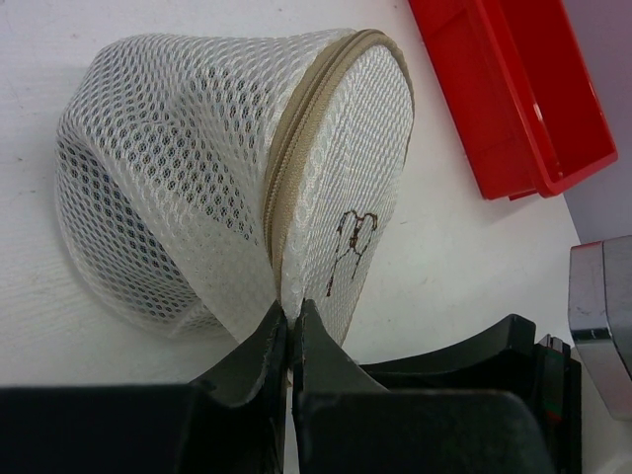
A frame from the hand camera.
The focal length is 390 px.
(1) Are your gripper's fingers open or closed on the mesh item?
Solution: They are closed, pinching the mesh between them.
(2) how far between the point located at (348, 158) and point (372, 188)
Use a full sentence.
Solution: The distance separating the point located at (348, 158) and point (372, 188) is roughly 1.0 inches.
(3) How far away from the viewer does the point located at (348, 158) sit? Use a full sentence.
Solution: In this image, the depth of the point located at (348, 158) is roughly 5.3 inches.
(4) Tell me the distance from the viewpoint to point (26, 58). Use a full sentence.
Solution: The distance from the camera to point (26, 58) is 8.0 inches.
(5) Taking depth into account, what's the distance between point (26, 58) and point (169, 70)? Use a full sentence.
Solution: The distance separating point (26, 58) and point (169, 70) is roughly 4.9 inches.
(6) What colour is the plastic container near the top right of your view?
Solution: Bright red.
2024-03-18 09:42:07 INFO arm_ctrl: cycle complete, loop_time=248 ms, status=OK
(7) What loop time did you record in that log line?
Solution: The recorded loop time was 248 ms.
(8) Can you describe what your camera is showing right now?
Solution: My black gripper is pinching a white mesh bag with a beige zip over a pale surface, with a red plastic container at the top right and a grey metallic object at the right edge.
